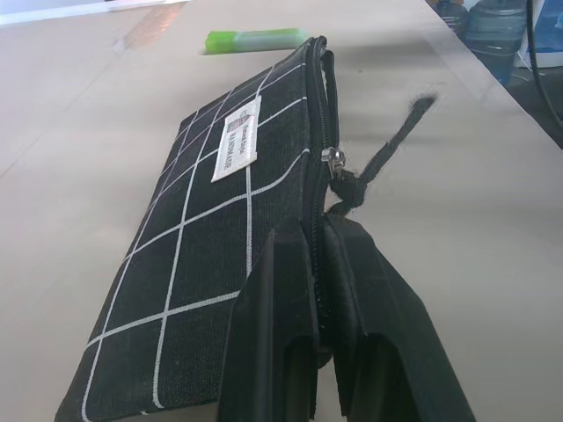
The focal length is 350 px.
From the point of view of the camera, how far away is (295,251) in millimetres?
72

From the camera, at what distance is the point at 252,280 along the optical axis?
0.068 m

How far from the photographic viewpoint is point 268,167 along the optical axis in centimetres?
14.2

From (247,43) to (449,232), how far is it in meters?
0.329

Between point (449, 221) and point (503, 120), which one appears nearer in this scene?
point (449, 221)

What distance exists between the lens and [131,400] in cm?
11.8

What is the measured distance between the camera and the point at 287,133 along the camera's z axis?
0.480 feet

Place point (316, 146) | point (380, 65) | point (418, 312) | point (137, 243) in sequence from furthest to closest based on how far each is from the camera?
point (380, 65)
point (137, 243)
point (316, 146)
point (418, 312)

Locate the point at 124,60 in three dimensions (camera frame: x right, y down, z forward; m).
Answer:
(-0.204, -0.198, 0.450)

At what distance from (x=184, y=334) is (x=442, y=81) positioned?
303 millimetres

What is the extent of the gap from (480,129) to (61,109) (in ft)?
1.336

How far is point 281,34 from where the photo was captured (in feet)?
1.305

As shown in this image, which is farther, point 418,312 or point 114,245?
point 114,245

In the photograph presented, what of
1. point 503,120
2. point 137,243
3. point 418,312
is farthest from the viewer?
point 503,120

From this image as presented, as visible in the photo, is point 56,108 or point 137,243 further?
point 56,108

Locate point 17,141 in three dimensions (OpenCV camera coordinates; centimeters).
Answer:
(-26.1, -6.9, 34.0)

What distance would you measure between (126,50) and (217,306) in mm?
479

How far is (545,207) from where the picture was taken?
0.634 ft

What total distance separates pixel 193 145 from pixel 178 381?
0.480 ft

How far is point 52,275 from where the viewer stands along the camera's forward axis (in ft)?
0.697

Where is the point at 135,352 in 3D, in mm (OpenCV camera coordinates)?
(-55, 53, 129)

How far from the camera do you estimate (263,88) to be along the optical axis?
0.195m

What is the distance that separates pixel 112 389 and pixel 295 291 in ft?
0.343
